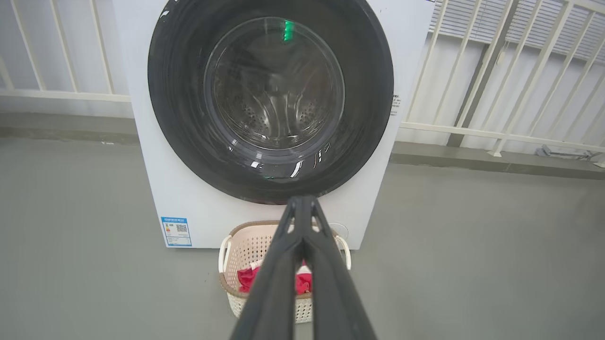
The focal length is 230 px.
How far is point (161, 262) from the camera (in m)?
0.594
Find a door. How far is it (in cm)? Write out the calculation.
Position in the image: (180, 94)
Endpoints: (152, 102), (391, 102)
Size in pixels = 391 - 152 = 239 px
Real size ≈ 45.1 cm
Distance = focal length * real size / size in pixels = 230 * 45.1 / 239 = 43.4 cm
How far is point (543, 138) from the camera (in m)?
1.524
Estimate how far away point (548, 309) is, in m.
0.578
